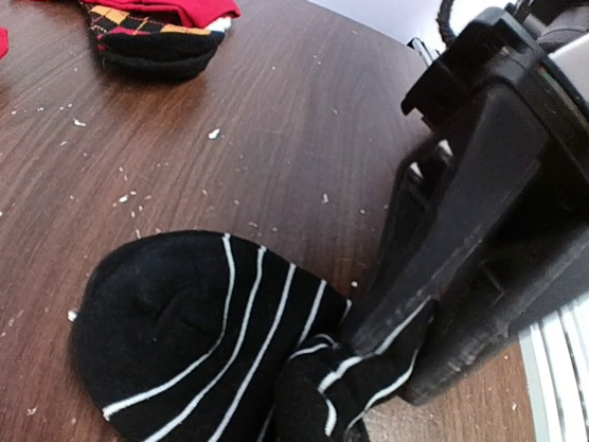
Operator: Panning which way, right or left, would be sensible if you want the argyle sock @ (150, 37) centred in the shot?
Robot: left
Operator: Should a stitched panorama frame go on the left or right edge to reveal more space on the argyle sock @ (150, 37)'s side of the gripper?
Robot: left
